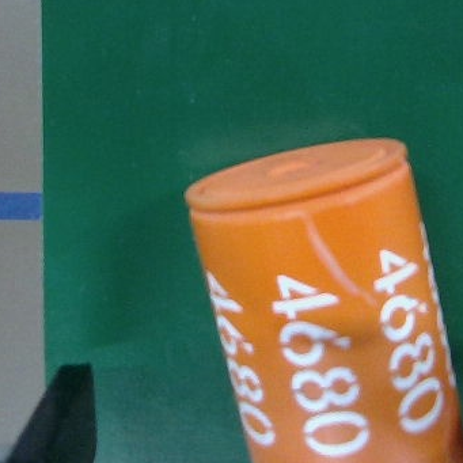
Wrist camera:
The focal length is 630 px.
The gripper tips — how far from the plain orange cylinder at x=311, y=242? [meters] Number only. 0.06
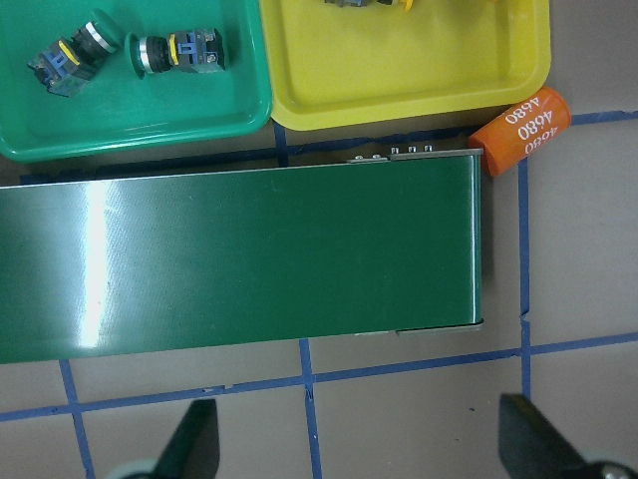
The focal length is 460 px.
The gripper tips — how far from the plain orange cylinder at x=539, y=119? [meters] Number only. 0.36
